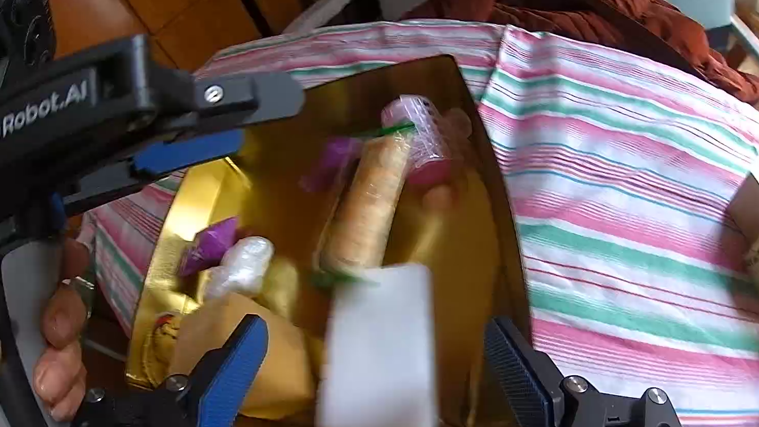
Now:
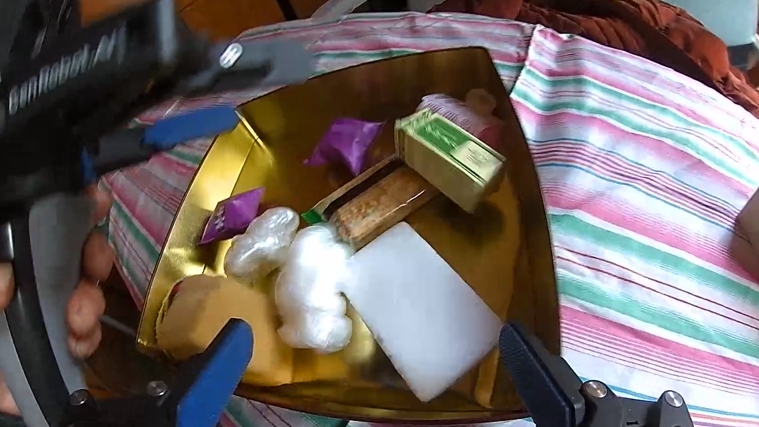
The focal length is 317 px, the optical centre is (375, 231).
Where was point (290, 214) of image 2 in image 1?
[262, 244]
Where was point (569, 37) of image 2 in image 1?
[542, 35]
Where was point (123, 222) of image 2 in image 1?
[109, 252]
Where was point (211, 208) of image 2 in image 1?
[189, 239]
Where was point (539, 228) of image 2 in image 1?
[509, 241]
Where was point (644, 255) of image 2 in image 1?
[628, 259]
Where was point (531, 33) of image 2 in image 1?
[502, 34]
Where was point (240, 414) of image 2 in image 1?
out of view
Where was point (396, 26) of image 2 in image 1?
[367, 37]
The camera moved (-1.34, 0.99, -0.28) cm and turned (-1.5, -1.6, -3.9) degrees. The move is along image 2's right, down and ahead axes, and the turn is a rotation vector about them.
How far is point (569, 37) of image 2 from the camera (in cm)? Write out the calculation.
Match in image 1: (542, 35)
Lens distortion: too large to triangulate
Estimated depth ≈ 29.8 cm
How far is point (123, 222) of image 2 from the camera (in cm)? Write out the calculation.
Match in image 1: (109, 252)
Lens distortion: too large to triangulate
Estimated depth ≈ 37.9 cm
